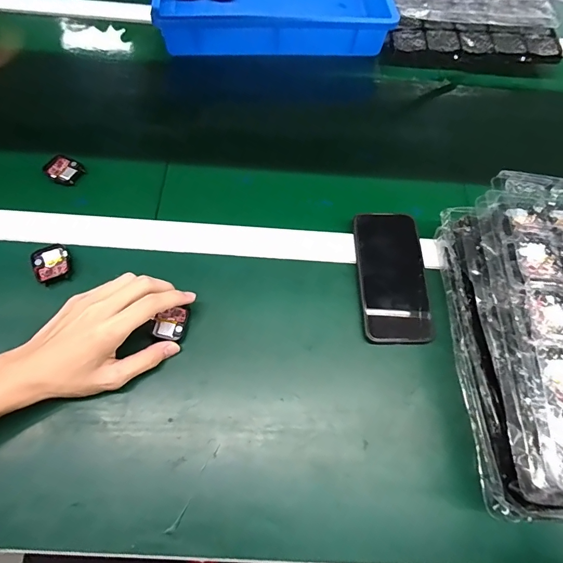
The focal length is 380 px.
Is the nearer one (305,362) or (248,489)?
(248,489)

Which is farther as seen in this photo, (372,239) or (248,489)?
(372,239)

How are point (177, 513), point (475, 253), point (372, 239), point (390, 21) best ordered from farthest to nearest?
point (390, 21) → point (372, 239) → point (475, 253) → point (177, 513)

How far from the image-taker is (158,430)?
371 mm

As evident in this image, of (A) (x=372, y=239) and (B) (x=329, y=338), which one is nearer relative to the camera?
(B) (x=329, y=338)

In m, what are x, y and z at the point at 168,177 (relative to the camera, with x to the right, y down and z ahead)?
(-0.152, -0.140, 0.509)

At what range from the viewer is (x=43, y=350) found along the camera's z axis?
1.138 ft

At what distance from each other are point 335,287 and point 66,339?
0.281m

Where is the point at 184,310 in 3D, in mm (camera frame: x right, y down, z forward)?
(-107, 32, 419)

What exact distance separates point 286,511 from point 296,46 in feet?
2.109

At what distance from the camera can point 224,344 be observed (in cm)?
41.0

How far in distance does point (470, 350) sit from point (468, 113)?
80.4cm

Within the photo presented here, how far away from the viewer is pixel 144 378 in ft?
1.278

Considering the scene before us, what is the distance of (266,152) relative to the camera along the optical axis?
4.310ft

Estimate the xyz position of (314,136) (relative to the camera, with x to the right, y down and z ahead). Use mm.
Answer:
(101, -443, 1162)

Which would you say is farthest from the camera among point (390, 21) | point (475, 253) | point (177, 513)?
point (390, 21)

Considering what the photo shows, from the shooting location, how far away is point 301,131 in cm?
117.0

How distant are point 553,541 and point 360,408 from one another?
0.197m

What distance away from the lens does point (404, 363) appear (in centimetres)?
41.2

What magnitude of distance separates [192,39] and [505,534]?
73.4 cm

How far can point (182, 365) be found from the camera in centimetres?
39.9

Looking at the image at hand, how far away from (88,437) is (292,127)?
1064 mm

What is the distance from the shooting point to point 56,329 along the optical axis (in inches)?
14.20
